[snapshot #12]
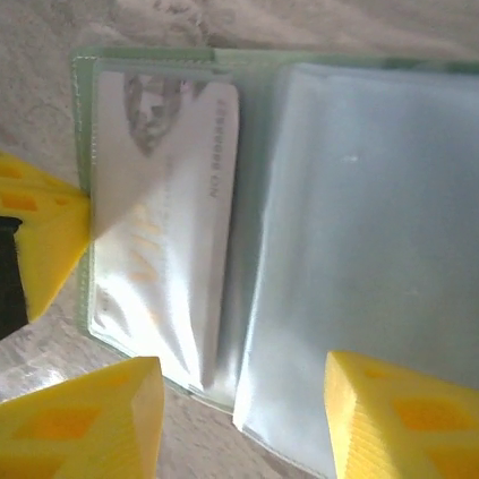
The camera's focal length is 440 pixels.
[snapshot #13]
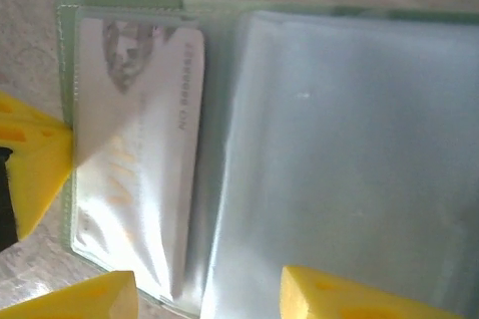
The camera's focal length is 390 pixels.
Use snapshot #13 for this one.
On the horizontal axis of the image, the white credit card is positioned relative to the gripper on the left.
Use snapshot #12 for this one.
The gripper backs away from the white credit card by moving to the right.
